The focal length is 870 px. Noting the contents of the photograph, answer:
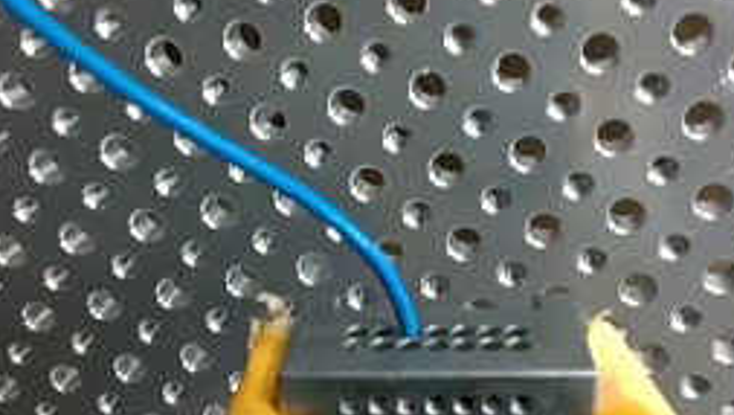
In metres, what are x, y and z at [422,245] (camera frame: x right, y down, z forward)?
(0.014, 0.010, 0.220)

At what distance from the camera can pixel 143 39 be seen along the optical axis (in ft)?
0.70

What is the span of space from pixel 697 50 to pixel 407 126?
0.223 ft

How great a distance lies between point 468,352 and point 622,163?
10.7 cm

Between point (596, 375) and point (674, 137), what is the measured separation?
0.11 metres

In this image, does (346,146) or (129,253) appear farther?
(129,253)

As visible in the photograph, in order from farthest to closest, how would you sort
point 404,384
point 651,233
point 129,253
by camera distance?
point 129,253 → point 651,233 → point 404,384

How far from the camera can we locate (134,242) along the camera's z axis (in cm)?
23.3

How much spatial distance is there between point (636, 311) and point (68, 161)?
149 millimetres

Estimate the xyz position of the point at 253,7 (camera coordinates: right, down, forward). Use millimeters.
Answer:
(-26, -46, 205)

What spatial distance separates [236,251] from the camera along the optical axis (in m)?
0.23

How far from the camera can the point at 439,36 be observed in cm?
20.0

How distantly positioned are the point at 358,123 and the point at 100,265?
0.269ft

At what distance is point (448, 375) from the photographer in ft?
0.35

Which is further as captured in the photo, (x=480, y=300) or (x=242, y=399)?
(x=480, y=300)

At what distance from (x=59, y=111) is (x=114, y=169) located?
0.063 feet

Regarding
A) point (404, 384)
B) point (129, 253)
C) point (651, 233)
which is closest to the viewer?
point (404, 384)

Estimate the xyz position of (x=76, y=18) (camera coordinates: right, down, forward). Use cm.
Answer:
(-6.8, -4.4, 21.3)

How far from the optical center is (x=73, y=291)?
0.24 metres

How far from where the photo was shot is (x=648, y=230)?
20.8cm

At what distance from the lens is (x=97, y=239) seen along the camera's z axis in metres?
0.23

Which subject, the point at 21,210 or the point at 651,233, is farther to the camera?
the point at 21,210

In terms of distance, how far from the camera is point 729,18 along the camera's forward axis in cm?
18.8
